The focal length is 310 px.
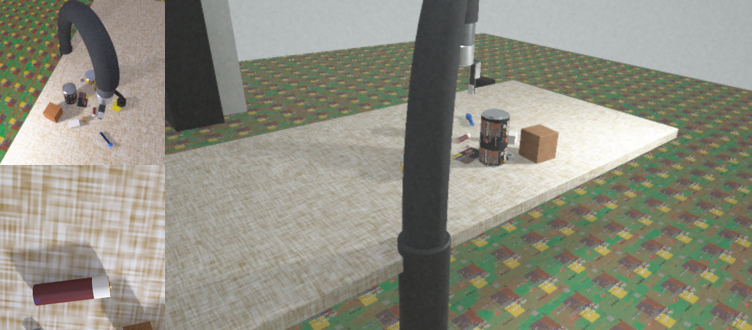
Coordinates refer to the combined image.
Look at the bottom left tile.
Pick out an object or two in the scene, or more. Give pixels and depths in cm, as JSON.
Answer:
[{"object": "battery", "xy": [72, 290], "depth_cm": 20.0}]

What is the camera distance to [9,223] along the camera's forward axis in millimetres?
203

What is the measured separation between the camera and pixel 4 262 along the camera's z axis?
211mm

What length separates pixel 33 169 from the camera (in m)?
0.19

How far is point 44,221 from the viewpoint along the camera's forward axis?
0.662 feet
